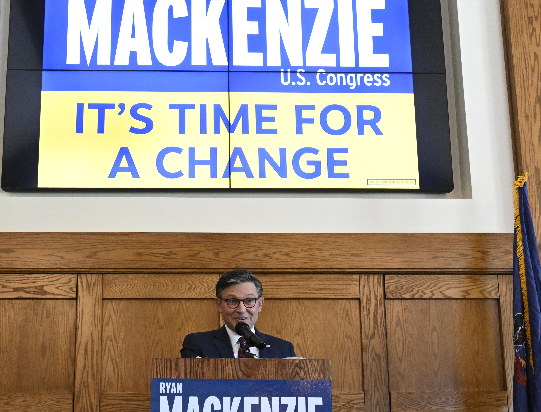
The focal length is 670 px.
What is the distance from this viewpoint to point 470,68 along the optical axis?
4.17 metres

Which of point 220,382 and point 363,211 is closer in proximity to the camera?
point 220,382

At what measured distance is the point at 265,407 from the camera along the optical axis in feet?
6.84

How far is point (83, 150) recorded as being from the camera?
12.8 feet

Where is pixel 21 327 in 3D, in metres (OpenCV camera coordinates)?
(-1.34, 0.65, 3.53)

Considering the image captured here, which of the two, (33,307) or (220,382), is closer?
(220,382)

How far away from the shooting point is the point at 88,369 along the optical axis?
3480 millimetres

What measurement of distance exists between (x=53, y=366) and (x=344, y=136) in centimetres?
211

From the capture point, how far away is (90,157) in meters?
3.88

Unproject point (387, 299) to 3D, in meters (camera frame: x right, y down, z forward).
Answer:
(0.65, 0.52, 3.75)

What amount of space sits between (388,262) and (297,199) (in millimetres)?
626

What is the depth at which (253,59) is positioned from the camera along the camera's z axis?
4125mm

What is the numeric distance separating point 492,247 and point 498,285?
22cm

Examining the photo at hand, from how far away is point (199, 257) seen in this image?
3.66 m

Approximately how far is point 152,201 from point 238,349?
140 cm

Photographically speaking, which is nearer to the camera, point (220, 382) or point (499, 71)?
point (220, 382)

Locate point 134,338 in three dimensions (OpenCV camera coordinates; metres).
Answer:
(-0.73, 0.71, 3.56)

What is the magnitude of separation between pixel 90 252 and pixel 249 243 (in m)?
0.87

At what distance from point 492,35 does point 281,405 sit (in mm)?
3021

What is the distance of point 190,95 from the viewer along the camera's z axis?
4026 millimetres

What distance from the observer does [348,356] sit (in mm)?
3639
